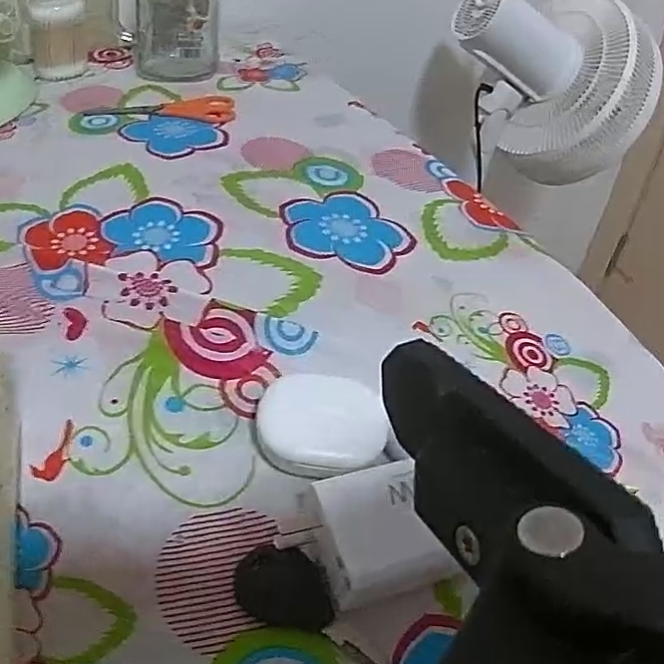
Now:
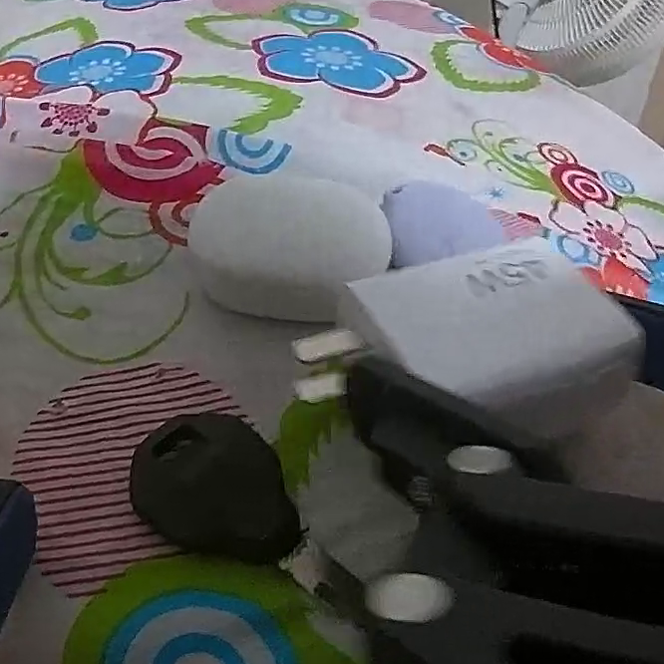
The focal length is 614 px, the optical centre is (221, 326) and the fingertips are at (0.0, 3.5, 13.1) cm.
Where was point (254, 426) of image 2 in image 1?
[305, 552]
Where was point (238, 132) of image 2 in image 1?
[278, 316]
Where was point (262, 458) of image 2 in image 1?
[310, 572]
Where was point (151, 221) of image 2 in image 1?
[222, 396]
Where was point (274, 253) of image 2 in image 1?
[310, 438]
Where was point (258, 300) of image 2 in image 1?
[301, 466]
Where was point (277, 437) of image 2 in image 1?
[318, 558]
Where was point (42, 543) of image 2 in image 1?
[181, 623]
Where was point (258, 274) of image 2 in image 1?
[300, 452]
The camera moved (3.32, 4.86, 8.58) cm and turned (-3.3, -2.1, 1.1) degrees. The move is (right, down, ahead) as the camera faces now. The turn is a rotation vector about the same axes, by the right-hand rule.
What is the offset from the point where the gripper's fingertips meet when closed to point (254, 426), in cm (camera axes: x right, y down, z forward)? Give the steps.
In image 1: (305, 552)
Lens distortion: too large to triangulate
Estimated depth ~ 13.9 cm
Right of the camera = (x - centre x) * depth / focal length = (254 - 221) * 13.9 / 614 = 0.7 cm
Down from the camera = (y - centre y) * depth / focal length = (426 - 326) * 13.9 / 614 = 2.3 cm
Offset = (right, down, depth) - fingertips = (0.7, 2.3, 13.9) - (0.0, 3.5, 13.1) = (0.7, -1.2, 0.8) cm
Between the fingers? maybe
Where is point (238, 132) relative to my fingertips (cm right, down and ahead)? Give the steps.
In image 1: (278, 316)
Lens distortion: small
Without the rotation = (278, 316) rotated by (3.3, 2.1, -1.1) degrees = (300, 279)
Parallax in y = 279 - 132 = 147 px
Pixels from centre = 279 - 326 = -47 px
Depth = (focal length * move down - pixels from centre * move ahead) / parallax = (614 * 4.86 - (-47) * 8.58) / 147 = (2984.04 - (-403.26)) / 147 = 3387.3 / 147 = 23.0 cm
Right of the camera ~ 0.7 cm
Down from the camera ~ -7.6 cm
Offset = (right, down, depth) - fingertips = (0.7, -7.6, 23.0) - (0.0, 3.5, 13.1) = (0.7, -11.1, 9.9) cm
Between the fingers? no
